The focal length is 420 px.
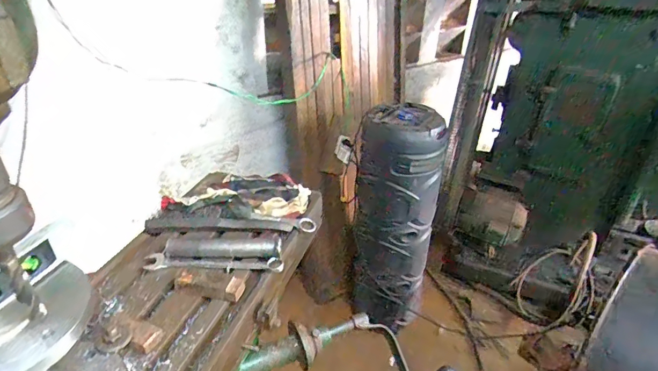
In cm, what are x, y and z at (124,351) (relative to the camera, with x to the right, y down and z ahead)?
(-25.7, 20.9, 52.5)

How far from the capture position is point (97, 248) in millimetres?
1534

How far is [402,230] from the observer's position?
57.82 inches

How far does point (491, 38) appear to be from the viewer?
158.5cm

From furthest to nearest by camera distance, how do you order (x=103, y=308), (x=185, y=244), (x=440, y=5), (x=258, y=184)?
(x=440, y=5)
(x=258, y=184)
(x=185, y=244)
(x=103, y=308)

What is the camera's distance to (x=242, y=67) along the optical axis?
62.46 inches

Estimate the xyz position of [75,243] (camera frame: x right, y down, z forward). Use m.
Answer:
(-0.903, 0.208, 1.491)

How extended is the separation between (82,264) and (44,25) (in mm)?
820

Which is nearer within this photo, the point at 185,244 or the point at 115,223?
the point at 185,244

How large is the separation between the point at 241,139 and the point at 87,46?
0.62 metres

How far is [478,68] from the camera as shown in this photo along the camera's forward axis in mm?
1725

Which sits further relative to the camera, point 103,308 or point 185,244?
point 185,244

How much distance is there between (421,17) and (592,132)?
93.9cm

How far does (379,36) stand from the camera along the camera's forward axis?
1541 mm

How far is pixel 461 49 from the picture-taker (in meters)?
2.27

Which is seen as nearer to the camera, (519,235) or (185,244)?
(185,244)

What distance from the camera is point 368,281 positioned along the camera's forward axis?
1619mm

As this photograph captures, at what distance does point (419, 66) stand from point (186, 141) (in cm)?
120.7

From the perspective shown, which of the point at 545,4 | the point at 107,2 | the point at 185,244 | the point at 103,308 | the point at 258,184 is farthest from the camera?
the point at 545,4

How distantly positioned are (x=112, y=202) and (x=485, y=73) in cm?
153.8

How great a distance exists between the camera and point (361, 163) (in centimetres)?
139.9

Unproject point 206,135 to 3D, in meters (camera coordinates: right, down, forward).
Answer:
(-0.477, -0.196, 1.635)

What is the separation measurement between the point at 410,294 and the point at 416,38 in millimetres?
1157
